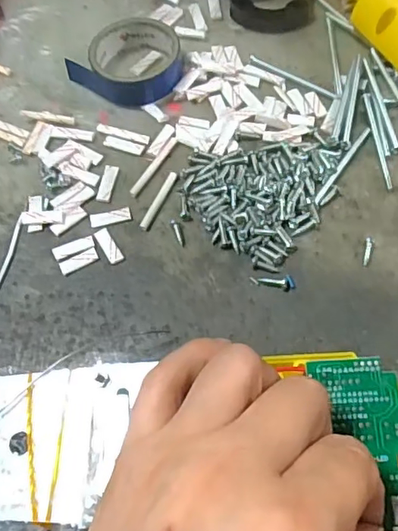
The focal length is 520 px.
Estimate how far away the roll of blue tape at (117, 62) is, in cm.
30.3
